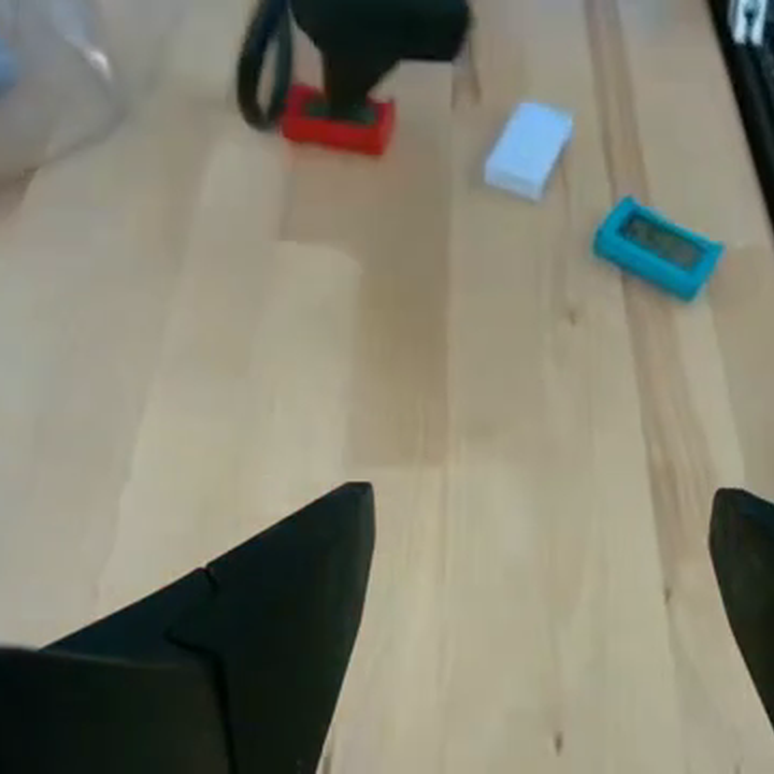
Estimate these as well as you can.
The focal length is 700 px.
In the left-right direction, the red block seen at (347, 136) is displaced from the claw by 0.086 m left.
In the gripper frame, the vertical correction needed to align with the white block seen at (534, 140) is 0.056 m up.
To be level with the red block seen at (347, 136), the gripper must still advance 0.338 m.
The white block seen at (534, 140) lies ahead of the gripper tips, along the gripper axis, by 0.337 m.
